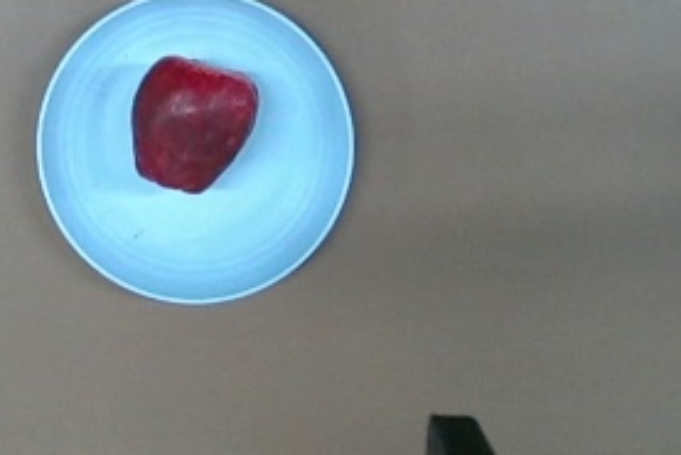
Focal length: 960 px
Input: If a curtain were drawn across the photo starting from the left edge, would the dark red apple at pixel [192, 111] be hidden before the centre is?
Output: Yes.
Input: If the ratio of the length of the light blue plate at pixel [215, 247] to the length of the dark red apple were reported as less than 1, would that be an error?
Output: Yes.
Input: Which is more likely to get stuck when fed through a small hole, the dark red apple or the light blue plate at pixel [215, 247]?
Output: The light blue plate.
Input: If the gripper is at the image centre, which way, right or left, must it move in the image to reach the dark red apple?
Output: Left.
